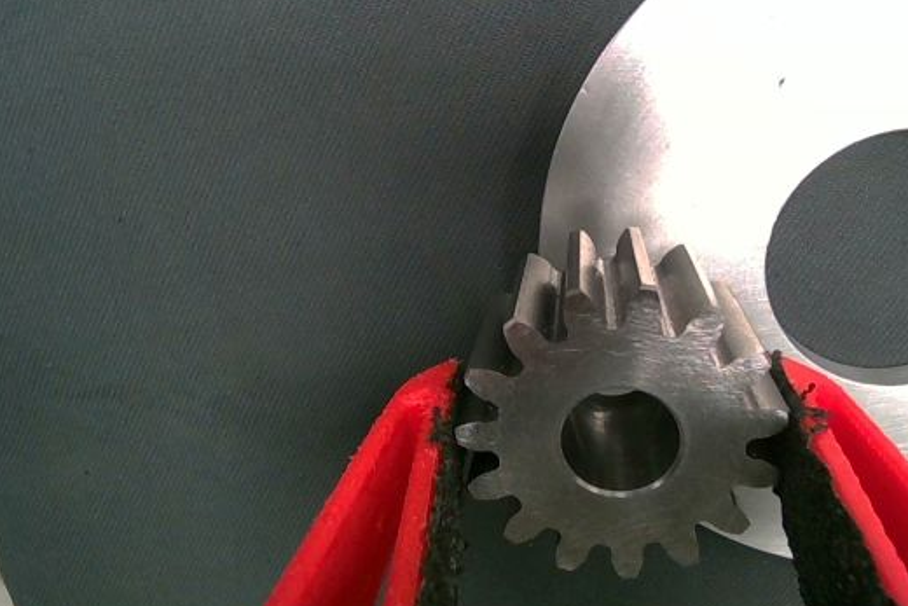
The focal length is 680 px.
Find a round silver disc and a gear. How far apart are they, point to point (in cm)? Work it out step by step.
Round silver disc: pixel (790, 46), depth ≈ 11.7 cm
Gear: pixel (627, 385), depth ≈ 8.0 cm
Gap across the image ≈ 6.0 cm
Depth gap = 11.7 − 8.0 = 3.7 cm
Total distance = √(gap across the image² + depth gap²) = √(6.0² + 3.7²) = 7.0 cm
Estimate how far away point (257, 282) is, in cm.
14.5
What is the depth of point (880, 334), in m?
0.134
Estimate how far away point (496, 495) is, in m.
0.085
